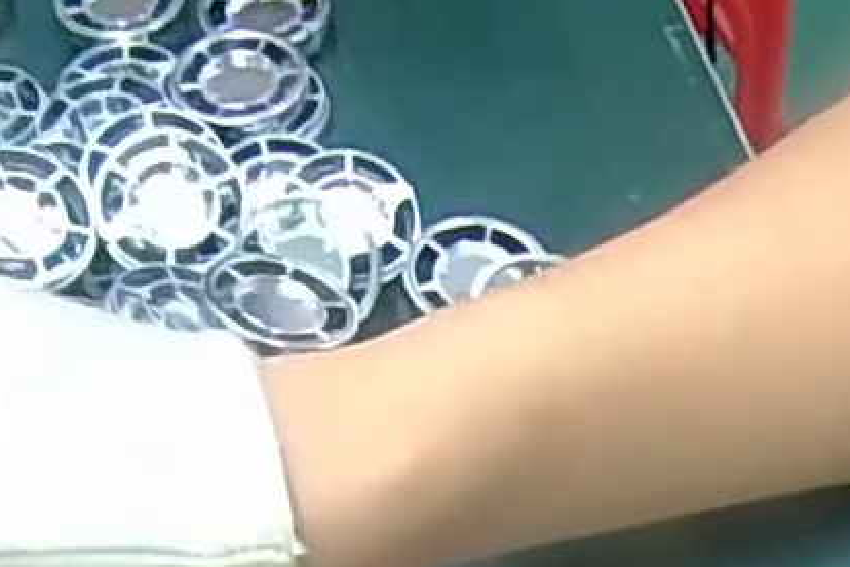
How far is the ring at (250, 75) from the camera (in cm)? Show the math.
Edge pixels: (171, 81), (311, 81)
True size ≈ 4.1 cm
Apparent size = 311 - 171 = 140 px
Focal length ≈ 1420 px
Distance = focal length * true size / apparent size = 1420 * 4.1 / 140 = 41.6 cm
